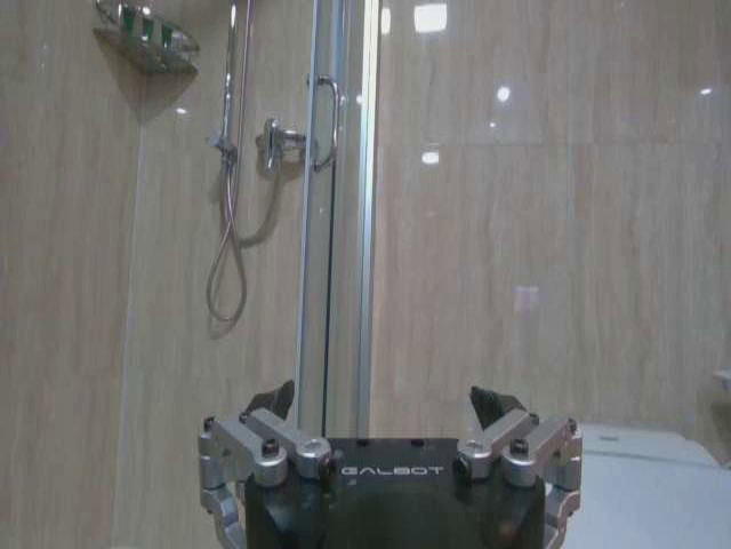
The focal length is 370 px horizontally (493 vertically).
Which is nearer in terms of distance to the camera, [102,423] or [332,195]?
[332,195]

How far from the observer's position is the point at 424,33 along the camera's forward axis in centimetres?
105.1

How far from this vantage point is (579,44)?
0.98 metres

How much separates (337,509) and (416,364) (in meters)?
0.87

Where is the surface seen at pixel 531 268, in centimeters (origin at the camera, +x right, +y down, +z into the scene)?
(41.8, -2.7, 94.1)

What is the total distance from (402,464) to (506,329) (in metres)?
0.88

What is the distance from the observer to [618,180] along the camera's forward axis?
3.050 feet

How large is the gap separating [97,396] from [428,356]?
904mm

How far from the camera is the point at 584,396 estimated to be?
0.89 m

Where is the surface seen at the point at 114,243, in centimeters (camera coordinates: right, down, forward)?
(-72.2, -8.5, 105.1)

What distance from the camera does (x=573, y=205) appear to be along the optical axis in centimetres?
94.1

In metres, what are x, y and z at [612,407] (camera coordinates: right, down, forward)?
(0.585, 0.224, 0.875)

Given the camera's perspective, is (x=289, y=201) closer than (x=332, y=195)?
No

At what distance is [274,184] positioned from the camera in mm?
1070

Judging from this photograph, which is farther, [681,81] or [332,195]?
[681,81]

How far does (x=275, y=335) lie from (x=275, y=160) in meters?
0.37

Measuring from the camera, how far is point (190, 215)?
1105mm

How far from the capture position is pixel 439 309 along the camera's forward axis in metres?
0.97

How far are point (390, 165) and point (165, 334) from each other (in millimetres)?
743

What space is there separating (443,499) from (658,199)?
1.08m

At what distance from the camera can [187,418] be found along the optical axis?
40.87 inches
